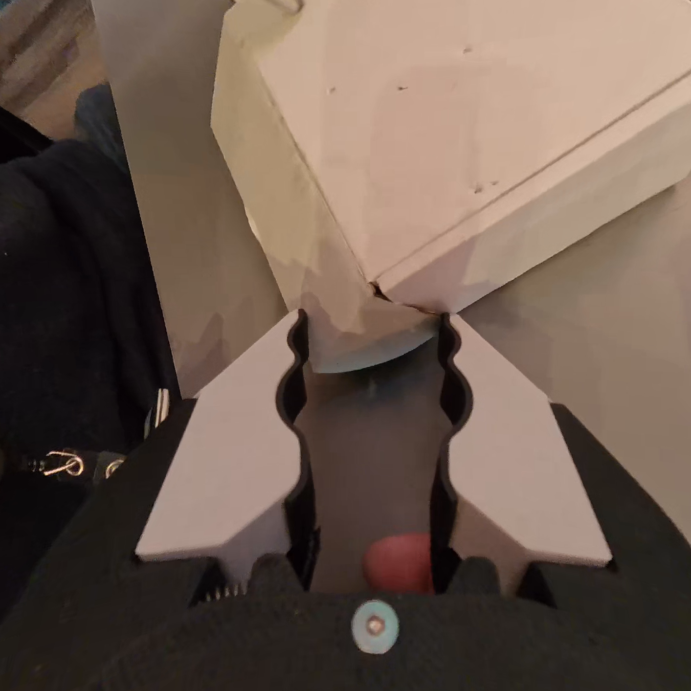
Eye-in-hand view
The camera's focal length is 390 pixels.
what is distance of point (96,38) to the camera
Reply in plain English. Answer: The distance from the camera to point (96,38) is 1779 mm.
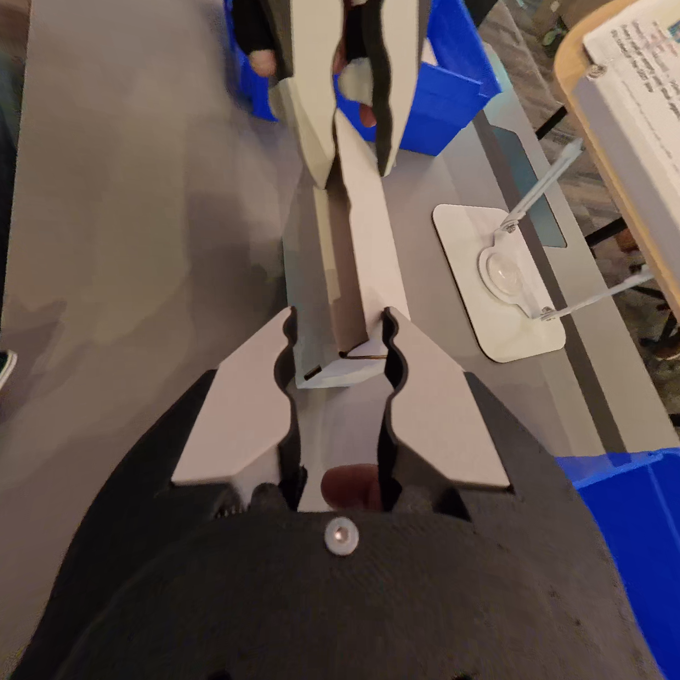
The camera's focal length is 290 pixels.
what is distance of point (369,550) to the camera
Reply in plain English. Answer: The distance from the camera to point (369,550) is 48 mm.
